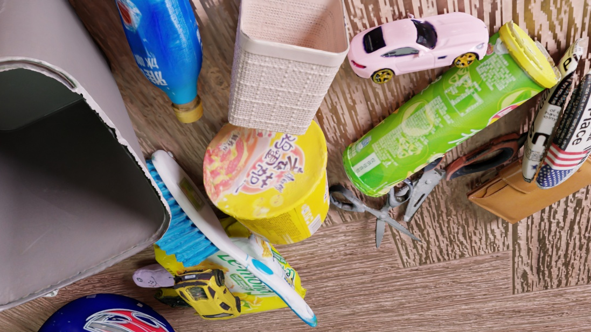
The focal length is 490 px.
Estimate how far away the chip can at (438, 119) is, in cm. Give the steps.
Edges: (346, 173), (542, 46)
True size parallel to the image plane ≈ 24.3 cm
Size in the image = √((542 − 346)² + (173 − 46)²) = 234 px
Depth = focal length × true size / size in the image = 490 × 24.3 / 234 = 50.9 cm
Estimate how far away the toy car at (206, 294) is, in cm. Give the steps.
Edges: (180, 297), (238, 297)
True size parallel to the image plane ≈ 8.6 cm
Size in the image = 238 − 180 = 58 px
Depth = focal length × true size / size in the image = 490 × 8.6 / 58 = 72.7 cm
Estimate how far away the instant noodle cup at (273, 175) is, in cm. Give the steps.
Edges: (203, 182), (327, 182)
True size parallel to the image plane ≈ 14.1 cm
Size in the image = 327 − 203 = 124 px
Depth = focal length × true size / size in the image = 490 × 14.1 / 124 = 55.7 cm
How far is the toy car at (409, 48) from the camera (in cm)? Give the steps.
Edges: (348, 59), (488, 30)
True size parallel to the image plane ≈ 13.0 cm
Size in the image = √((488 − 348)² + (59 − 30)²) = 143 px
Depth = focal length × true size / size in the image = 490 × 13.0 / 143 = 44.5 cm
